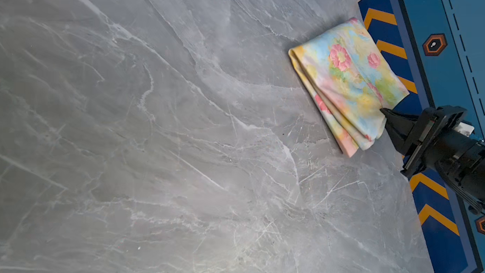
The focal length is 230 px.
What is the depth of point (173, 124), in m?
0.22
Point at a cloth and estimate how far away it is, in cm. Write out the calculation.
Position in the image: (348, 78)
Endpoints: (324, 33), (381, 132)
Apparent size = √((381 - 324)² + (132 - 33)²) = 114 px
Physical size ≈ 18.4 cm
Distance from the camera = focal length × physical size / apparent size = 230 × 18.4 / 114 = 37.1 cm
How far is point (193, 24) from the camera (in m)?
0.26
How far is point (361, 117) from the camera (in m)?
0.38
